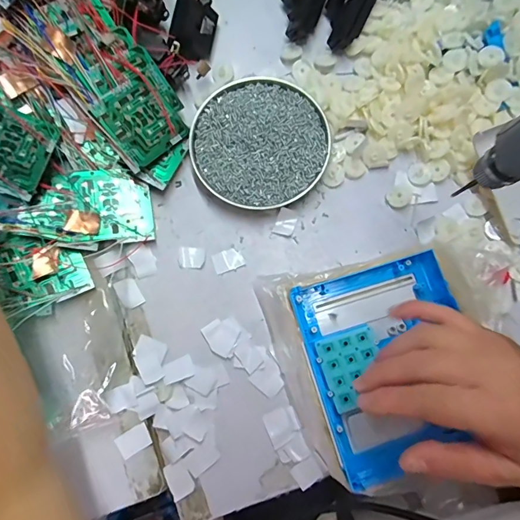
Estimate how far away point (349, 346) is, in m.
0.336
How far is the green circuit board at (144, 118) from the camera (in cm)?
39.2
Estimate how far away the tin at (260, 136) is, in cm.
40.7
